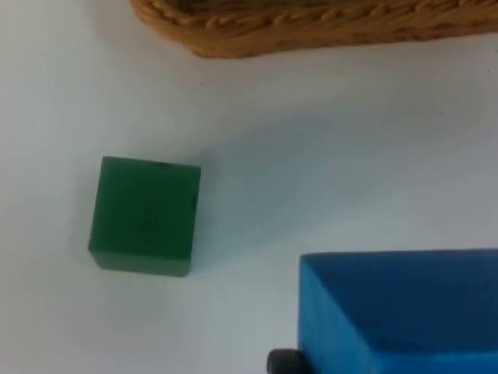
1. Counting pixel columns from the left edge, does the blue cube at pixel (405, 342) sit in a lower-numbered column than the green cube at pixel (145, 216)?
No.
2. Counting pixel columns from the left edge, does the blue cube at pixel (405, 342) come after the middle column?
Yes.
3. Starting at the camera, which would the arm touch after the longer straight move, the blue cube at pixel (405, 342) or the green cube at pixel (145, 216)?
The green cube.
